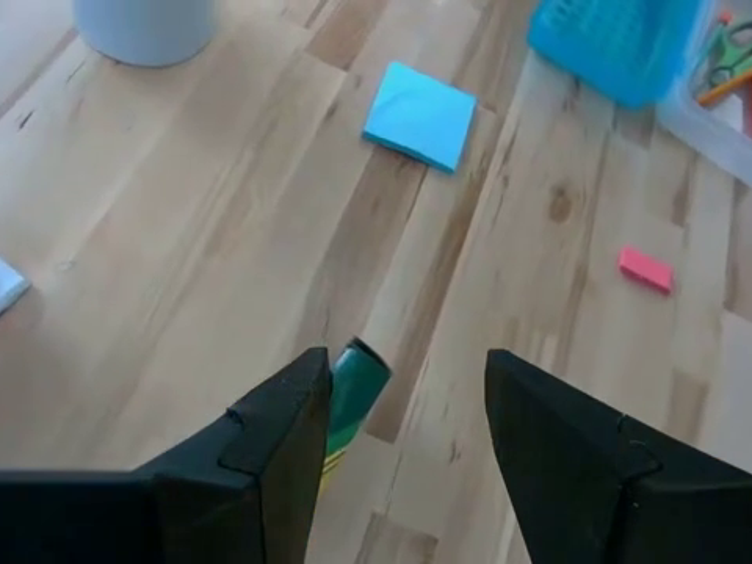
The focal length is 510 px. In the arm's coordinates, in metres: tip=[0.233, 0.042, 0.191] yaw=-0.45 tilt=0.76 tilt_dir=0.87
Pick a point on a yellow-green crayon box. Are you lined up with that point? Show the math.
Yellow-green crayon box: pixel (347, 390)
Spot straight below the gripper: (307, 448)
Offset right in the picture ≈ 0.009 m
Offset up in the picture ≈ 0.021 m
Picture right, in the arm's axes = (cos(yaw), sin(yaw)) = (cos(-0.45), sin(-0.45)) = (0.900, -0.435)
Picture up, in the arm's axes = (-sin(yaw), cos(yaw)) = (0.435, 0.900)
Move = offset right × picture right + offset up × picture up = 0.009 × (0.900, -0.435) + 0.021 × (0.435, 0.900) = (0.017, 0.015) m
Goal = tip + move = (0.233, 0.042) + (0.017, 0.015) = (0.250, 0.057) m
Distance to move = √(0.017² + 0.015²) = 0.023 m
Lined up (within 0.02 m)? 0.023 ≥ 0.02, so no
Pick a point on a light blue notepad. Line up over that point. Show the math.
Light blue notepad: pixel (420, 115)
Spot straight below the gripper: (307, 448)
Offset right in the picture ≈ 0.075 m
Offset up in the picture ≈ 0.250 m
Picture right, in the arm's axes = (cos(yaw), sin(yaw)) = (cos(-0.45), sin(-0.45)) = (0.900, -0.435)
Picture up, in the arm's axes = (-sin(yaw), cos(yaw)) = (0.435, 0.900)
Move = offset right × picture right + offset up × picture up = 0.075 × (0.900, -0.435) + 0.250 × (0.435, 0.900) = (0.176, 0.192) m
Goal = tip + move = (0.233, 0.042) + (0.176, 0.192) = (0.409, 0.234) m
Distance to move = √(0.176² + 0.192²) = 0.260 m
Lined up to begin with (within 0.02 m)? 0.260 ≥ 0.02, so no
